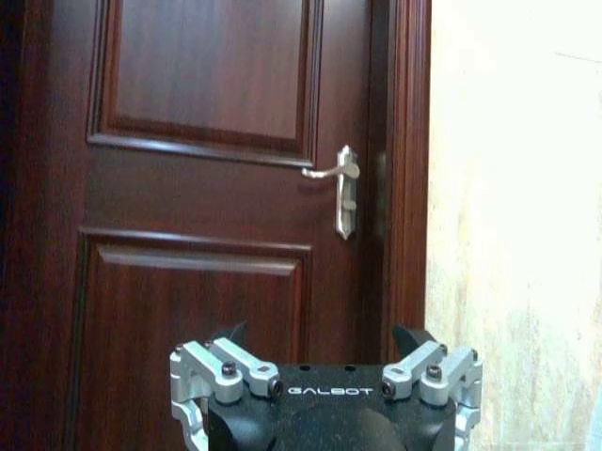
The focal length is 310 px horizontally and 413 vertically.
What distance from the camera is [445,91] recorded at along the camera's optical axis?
599mm

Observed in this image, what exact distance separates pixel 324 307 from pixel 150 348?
34.7cm

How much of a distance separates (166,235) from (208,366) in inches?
20.16

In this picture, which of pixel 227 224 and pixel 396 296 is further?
pixel 227 224

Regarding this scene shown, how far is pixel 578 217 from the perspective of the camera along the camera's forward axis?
63.1cm

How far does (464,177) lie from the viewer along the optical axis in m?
0.596

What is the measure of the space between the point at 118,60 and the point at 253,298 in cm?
44.7

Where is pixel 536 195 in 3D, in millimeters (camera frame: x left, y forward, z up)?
(-465, 619, 49)

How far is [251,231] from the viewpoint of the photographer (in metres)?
0.627

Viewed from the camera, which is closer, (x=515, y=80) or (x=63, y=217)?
(x=63, y=217)

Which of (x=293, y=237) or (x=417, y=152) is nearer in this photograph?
(x=417, y=152)

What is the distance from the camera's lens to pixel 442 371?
0.436 ft

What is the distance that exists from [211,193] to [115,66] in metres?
0.266

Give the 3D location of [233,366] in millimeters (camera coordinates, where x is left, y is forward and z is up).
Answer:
(34, 141, -48)

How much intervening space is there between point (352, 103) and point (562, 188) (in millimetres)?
452

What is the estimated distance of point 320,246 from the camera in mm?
647

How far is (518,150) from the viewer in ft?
2.027

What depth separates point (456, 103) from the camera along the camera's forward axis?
23.69 inches

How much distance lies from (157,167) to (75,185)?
5.89 inches

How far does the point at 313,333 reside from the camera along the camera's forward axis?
0.637 m

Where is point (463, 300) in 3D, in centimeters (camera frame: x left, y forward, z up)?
(-29.9, 58.4, -10.4)
